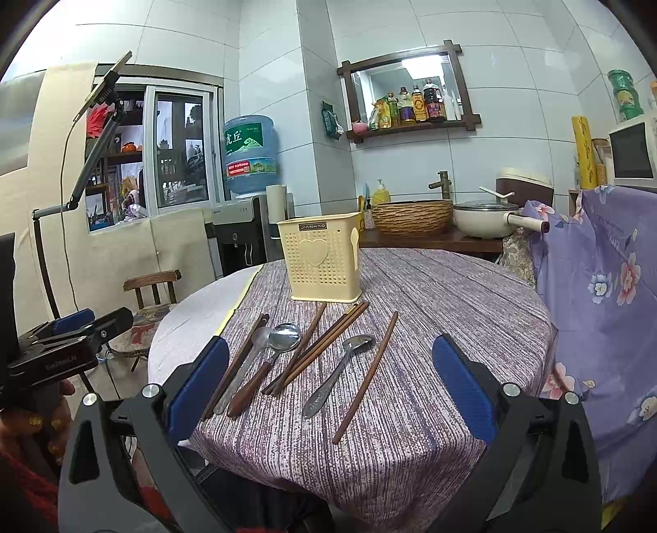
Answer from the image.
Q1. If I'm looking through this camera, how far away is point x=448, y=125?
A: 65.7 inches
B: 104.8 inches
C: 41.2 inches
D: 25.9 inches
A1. C

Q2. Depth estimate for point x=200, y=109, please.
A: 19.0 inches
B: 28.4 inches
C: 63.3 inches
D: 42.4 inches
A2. D

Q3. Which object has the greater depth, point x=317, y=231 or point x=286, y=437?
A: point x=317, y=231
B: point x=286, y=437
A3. A

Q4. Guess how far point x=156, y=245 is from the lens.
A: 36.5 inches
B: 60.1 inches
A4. A

